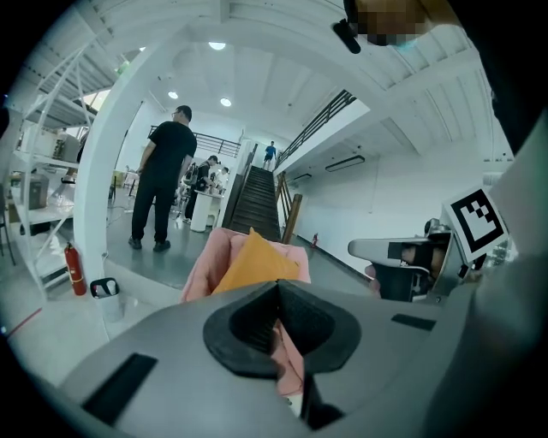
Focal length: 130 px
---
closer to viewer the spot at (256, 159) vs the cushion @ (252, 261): the cushion @ (252, 261)
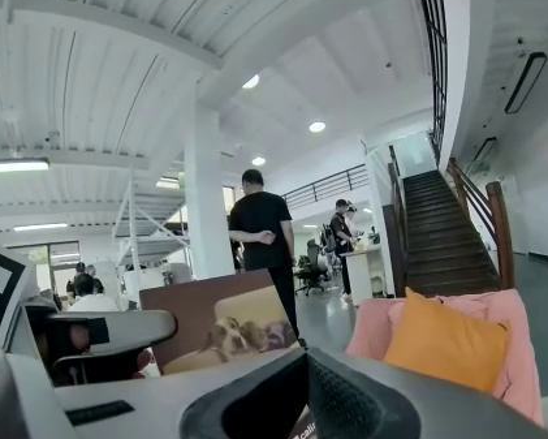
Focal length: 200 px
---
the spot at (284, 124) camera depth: 5.91 m
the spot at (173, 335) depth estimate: 0.15 m
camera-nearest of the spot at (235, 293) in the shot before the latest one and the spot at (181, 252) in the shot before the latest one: the spot at (235, 293) in the shot before the latest one
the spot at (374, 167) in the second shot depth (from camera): 2.64 m
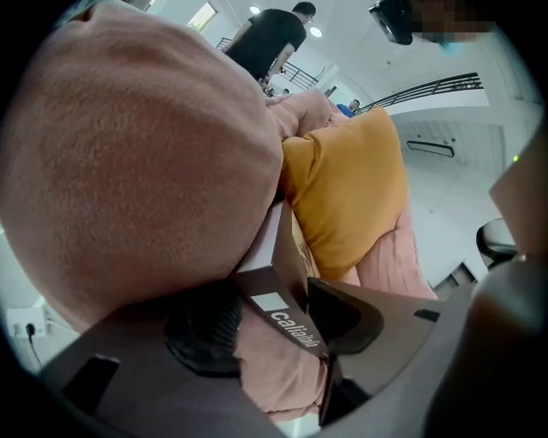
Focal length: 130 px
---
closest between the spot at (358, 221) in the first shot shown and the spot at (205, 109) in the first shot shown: the spot at (358, 221) in the first shot shown
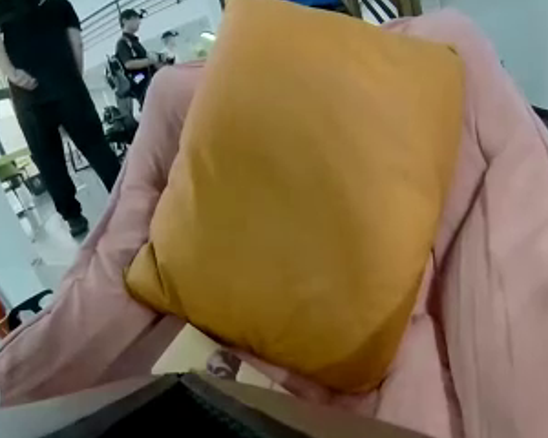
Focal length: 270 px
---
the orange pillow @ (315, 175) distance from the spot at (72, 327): 0.32 m
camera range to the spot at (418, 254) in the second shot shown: 2.54 m
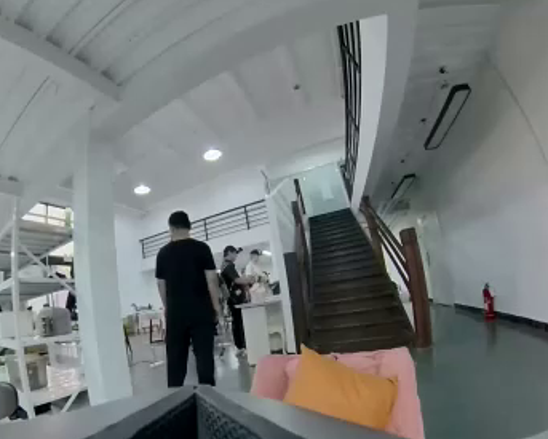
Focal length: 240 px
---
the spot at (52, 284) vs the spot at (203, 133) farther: the spot at (203, 133)
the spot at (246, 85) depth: 5.09 m
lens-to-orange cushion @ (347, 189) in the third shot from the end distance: 0.21 m
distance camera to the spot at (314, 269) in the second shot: 3.87 m
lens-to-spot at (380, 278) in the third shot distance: 0.29 m
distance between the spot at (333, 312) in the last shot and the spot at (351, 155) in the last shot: 3.21 m
